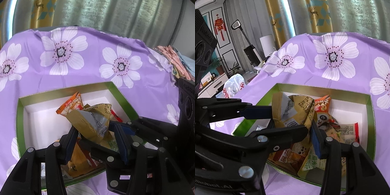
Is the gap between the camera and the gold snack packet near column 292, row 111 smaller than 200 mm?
Yes

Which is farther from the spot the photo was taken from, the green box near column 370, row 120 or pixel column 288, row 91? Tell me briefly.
Looks like pixel column 288, row 91.

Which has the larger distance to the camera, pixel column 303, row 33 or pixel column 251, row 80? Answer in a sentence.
Pixel column 251, row 80 is the more distant one.

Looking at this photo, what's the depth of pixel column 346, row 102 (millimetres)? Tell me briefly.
207 mm.

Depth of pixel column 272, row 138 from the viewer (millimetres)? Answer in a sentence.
That's 61 mm.

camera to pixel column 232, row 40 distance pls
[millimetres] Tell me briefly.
Depth: 1578 mm.

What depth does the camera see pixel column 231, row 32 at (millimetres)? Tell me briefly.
Around 1409 mm.

